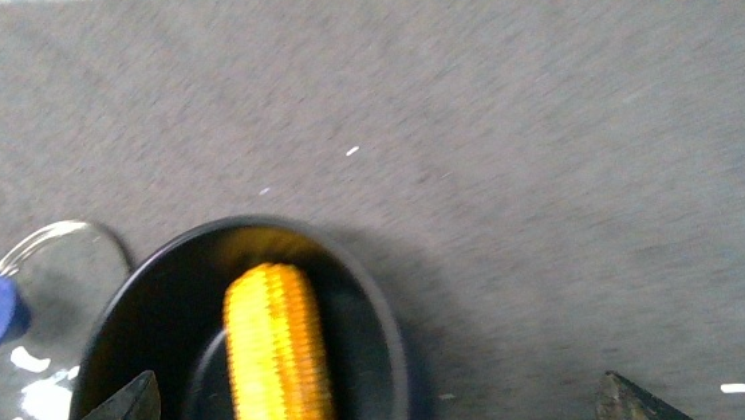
Please report the distance between the fingertips and the pot seen at [401, 381].
1. 342 mm
2. 193 mm
3. 604 mm
4. 109 mm
Answer:
4
